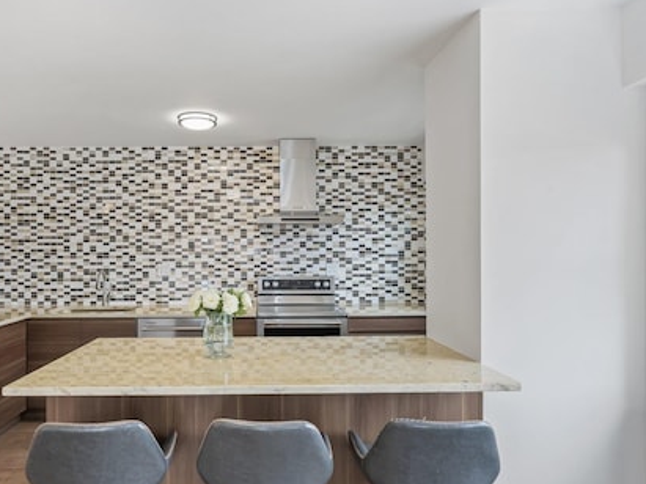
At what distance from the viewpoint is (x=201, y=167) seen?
5086 millimetres

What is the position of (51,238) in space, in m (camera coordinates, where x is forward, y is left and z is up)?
(4.87, 2.69, 0.04)

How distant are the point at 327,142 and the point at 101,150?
2231 mm

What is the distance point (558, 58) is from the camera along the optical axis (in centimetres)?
259

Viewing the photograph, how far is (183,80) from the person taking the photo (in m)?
3.15

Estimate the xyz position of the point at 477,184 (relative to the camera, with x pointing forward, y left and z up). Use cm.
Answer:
(255, -71, 27)

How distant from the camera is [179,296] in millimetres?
5033

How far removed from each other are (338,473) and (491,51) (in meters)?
2.06

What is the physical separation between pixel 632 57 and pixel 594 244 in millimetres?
850

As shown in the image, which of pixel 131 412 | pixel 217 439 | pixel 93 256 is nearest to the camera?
pixel 217 439

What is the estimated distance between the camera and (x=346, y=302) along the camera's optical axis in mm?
5241

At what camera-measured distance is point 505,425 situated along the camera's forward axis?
248 cm

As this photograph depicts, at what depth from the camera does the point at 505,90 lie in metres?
2.55

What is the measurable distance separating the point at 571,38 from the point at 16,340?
14.5ft

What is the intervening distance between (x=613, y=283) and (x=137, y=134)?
3719mm

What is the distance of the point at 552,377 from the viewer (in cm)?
252

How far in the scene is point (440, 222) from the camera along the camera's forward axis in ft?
9.67

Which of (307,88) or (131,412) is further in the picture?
(307,88)

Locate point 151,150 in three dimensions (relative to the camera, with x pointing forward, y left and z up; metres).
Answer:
(5.03, 1.70, 0.91)

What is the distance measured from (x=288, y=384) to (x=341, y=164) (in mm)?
3497

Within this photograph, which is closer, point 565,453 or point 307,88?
point 565,453

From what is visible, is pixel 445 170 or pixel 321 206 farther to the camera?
pixel 321 206

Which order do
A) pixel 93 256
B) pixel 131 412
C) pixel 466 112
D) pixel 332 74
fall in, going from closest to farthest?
pixel 131 412 → pixel 466 112 → pixel 332 74 → pixel 93 256
